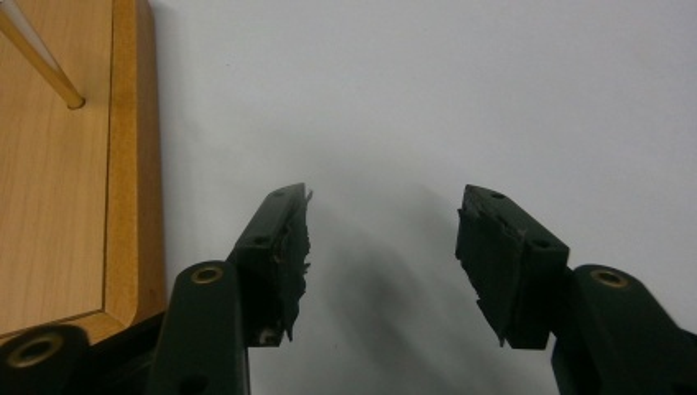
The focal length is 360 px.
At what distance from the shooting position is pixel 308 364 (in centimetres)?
10.9

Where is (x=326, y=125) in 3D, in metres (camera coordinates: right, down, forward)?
(-0.009, -0.030, 0.153)

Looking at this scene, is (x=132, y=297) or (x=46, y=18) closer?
(x=132, y=297)

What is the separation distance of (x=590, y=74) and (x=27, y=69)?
248 mm

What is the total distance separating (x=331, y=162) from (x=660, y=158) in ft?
0.470

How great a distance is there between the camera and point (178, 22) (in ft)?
0.595

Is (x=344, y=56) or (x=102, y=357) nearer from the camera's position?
(x=102, y=357)

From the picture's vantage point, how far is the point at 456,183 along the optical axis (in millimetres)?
143

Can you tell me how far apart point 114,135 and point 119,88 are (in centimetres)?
2.2

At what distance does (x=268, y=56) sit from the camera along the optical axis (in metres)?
0.172

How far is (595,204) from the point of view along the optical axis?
141 millimetres

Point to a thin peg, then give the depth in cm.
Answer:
(40, 63), 11.0 cm

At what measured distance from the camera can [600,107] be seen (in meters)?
0.167

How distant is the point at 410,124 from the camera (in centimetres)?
15.6

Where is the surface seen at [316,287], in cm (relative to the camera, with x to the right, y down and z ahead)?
(-1.1, 3.0, 12.0)

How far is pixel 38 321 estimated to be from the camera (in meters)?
0.094

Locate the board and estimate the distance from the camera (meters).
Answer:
[74, 173], 0.114 meters

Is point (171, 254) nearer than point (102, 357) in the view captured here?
No

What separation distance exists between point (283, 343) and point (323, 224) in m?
0.042
